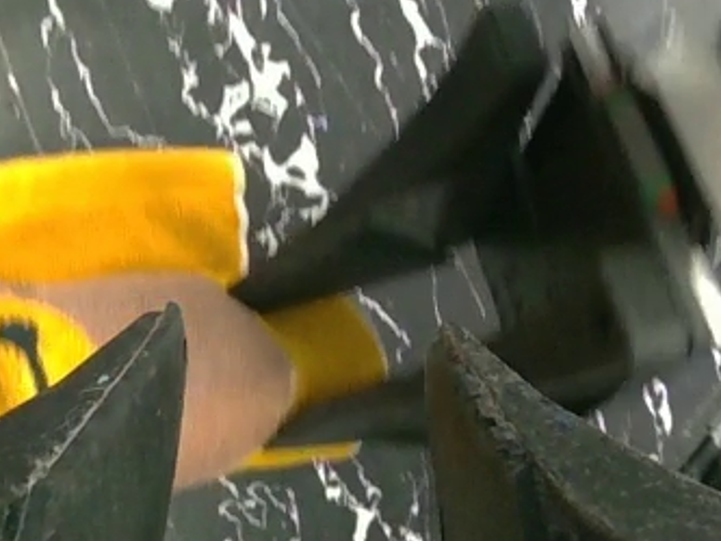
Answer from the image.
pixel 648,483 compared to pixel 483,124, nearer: Pixel 648,483.
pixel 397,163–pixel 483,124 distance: 0.029 m.
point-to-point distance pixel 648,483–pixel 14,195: 0.194 m.
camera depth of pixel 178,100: 0.301 m.
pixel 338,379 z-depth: 0.268 m.
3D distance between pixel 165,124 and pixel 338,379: 0.100 m.
